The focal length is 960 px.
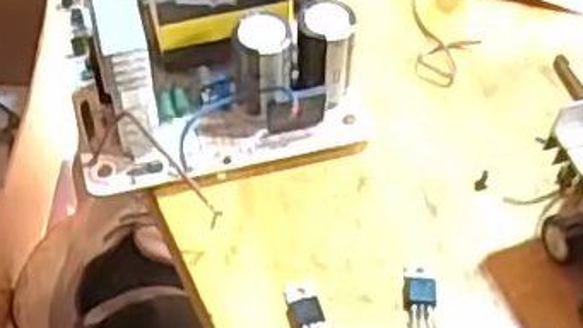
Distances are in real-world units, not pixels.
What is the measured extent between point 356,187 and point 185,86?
0.08 meters

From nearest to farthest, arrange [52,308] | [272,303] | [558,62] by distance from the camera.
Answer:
[272,303]
[558,62]
[52,308]

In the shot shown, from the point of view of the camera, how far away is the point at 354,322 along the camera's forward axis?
0.33 m

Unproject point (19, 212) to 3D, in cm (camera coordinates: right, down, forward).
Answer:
(-23.3, 4.2, 81.0)

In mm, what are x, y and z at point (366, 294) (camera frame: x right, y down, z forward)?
(26, 45, 334)

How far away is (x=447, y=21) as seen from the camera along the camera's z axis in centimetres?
40.5

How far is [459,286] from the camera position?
33.5cm

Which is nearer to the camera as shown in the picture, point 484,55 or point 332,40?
point 332,40

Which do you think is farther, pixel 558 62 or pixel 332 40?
pixel 558 62

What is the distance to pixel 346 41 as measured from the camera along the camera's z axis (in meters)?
0.35

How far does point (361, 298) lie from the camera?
0.33 meters

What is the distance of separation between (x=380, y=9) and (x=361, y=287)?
0.13m

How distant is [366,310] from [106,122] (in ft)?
0.39

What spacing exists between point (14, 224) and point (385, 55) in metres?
0.50

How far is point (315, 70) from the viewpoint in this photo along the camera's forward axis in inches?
14.20

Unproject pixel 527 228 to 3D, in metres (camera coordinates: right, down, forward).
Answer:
(0.083, 0.023, 0.348)

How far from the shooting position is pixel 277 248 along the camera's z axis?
1.134ft

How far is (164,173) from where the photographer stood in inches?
13.94

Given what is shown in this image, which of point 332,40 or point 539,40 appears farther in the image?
point 539,40

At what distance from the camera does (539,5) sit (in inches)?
16.12

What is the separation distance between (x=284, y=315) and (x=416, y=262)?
0.164 feet

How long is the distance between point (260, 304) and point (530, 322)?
3.54 inches

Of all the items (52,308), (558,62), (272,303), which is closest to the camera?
(272,303)
